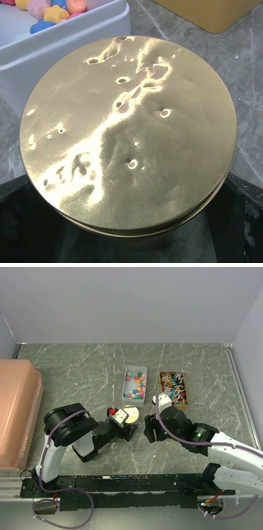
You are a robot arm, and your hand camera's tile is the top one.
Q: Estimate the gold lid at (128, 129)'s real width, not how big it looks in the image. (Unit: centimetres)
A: 7.9 centimetres.
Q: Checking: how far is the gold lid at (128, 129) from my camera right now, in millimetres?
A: 87 millimetres.
